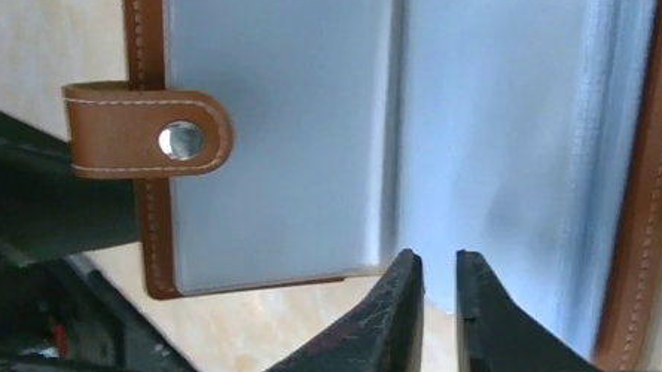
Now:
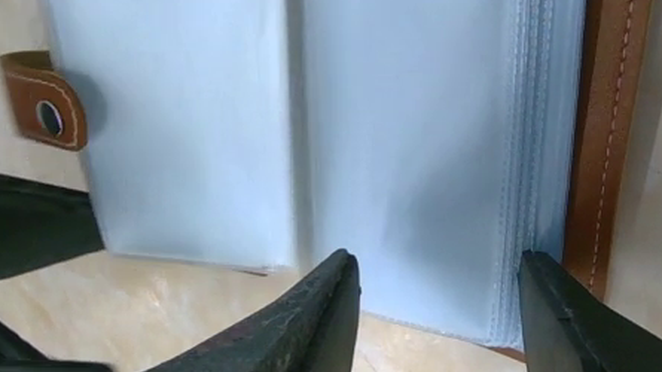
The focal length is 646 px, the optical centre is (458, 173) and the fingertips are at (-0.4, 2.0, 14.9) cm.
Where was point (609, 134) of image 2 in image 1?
out of view
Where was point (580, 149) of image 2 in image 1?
[638, 166]
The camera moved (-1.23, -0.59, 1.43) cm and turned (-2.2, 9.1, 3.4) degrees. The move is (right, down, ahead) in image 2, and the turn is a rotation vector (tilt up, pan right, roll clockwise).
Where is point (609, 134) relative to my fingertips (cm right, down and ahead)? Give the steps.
Match in image 1: out of view, so can't triangulate
Depth: about 13.6 cm
Right of the camera = (x - centre x) * depth / focal length = (609 - 458) * 13.6 / 646 = 3.2 cm
Down from the camera = (y - centre y) * depth / focal length = (134 - 173) * 13.6 / 646 = -0.8 cm
Offset = (right, down, depth) - fingertips = (3.2, -0.8, 13.6) - (-0.4, 2.0, 14.9) = (3.6, -2.8, -1.3) cm
Between the fingers? no
